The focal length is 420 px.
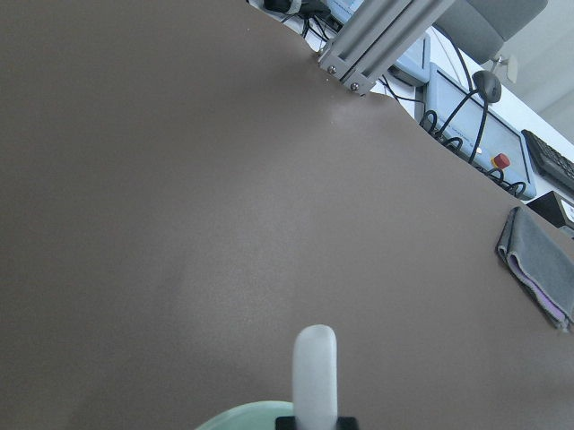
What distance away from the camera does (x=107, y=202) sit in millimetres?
254

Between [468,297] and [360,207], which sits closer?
[360,207]

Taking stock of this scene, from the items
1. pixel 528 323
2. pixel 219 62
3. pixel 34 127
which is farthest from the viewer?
pixel 528 323

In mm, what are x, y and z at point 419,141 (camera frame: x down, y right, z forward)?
(-92, 161, 509)

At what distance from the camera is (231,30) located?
0.409 meters

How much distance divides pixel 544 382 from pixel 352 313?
0.244 m

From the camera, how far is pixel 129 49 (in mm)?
324

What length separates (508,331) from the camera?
16.51 inches

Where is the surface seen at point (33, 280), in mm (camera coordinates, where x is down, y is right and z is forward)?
(32, -129, 212)

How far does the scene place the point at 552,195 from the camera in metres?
0.807

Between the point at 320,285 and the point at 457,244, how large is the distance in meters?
0.207

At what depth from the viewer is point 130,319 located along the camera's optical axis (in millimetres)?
229

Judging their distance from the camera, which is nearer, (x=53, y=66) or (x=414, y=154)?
(x=53, y=66)

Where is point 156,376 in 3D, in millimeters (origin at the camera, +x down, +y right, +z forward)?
(85, -70, 222)

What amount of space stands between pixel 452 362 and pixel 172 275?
24.7 centimetres

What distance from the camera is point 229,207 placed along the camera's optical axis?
0.303m

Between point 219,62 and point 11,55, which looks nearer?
point 11,55

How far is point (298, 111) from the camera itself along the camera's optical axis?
15.95 inches

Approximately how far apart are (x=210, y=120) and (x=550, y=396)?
413 millimetres

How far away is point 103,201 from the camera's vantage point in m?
0.253

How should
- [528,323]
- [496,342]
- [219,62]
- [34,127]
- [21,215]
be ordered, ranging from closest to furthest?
[21,215] < [34,127] < [219,62] < [496,342] < [528,323]

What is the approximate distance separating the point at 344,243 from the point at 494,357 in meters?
0.185

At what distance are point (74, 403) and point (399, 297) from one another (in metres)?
0.252
